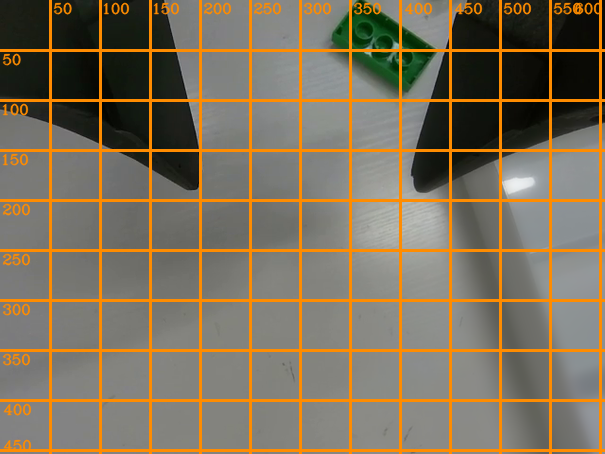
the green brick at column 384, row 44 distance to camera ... 249mm.
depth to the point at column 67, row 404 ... 240mm.
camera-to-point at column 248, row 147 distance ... 249mm.
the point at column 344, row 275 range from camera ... 243mm.
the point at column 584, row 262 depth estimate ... 238mm.
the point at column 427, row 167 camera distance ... 136mm.
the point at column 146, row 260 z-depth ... 245mm.
